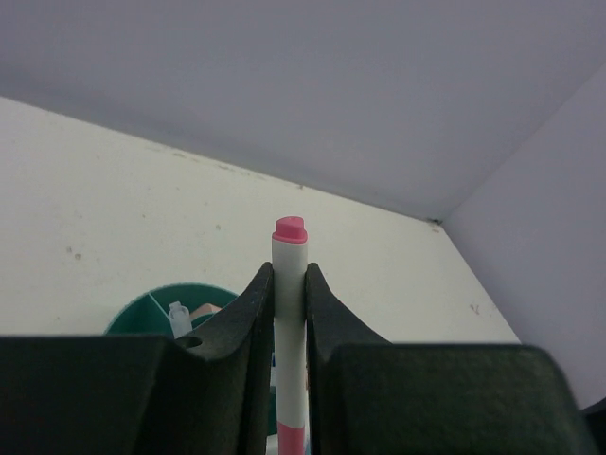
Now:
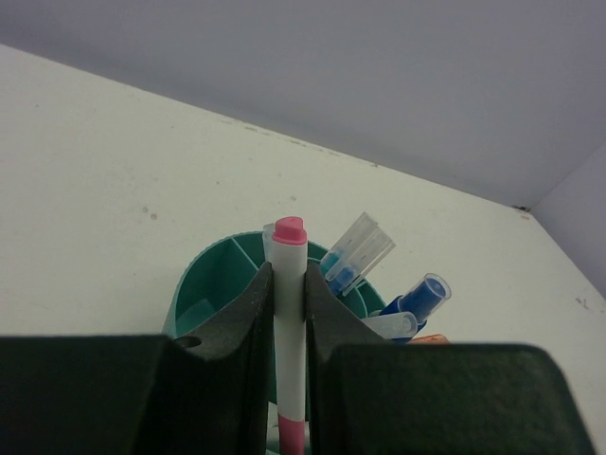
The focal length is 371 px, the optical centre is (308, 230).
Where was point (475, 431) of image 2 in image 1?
on the gripper
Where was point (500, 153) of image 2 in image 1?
[414, 174]
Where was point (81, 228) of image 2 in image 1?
[2, 275]
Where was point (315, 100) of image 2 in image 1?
[243, 126]
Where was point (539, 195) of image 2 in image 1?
[449, 210]
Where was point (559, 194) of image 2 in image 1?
[465, 209]
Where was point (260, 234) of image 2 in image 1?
[177, 287]
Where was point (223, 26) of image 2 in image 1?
[150, 57]
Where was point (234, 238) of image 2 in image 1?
[151, 294]
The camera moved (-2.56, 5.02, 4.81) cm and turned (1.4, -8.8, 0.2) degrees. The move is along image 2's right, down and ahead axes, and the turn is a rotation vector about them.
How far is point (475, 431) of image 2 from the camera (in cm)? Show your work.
Same point in image 1: it moves with the camera, so can't triangulate
Depth by eye ≈ 3.0 cm
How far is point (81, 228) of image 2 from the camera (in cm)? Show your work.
Same point in image 1: (2, 275)
Lens distortion: small
Without the rotation = (2, 275) rotated by (-1.4, 8.8, -0.2) degrees = (87, 280)
Shift in y = 280 - 228 = 52 px
Pixels from centre = 280 - 230 = 50 px
Depth = (focal length * move down - pixels from centre * move ahead) / shift = (371 * 5.02 - 50 * 4.81) / 52 = (1862.42 - 240.5) / 52 = 1621.92 / 52 = 31.2 cm
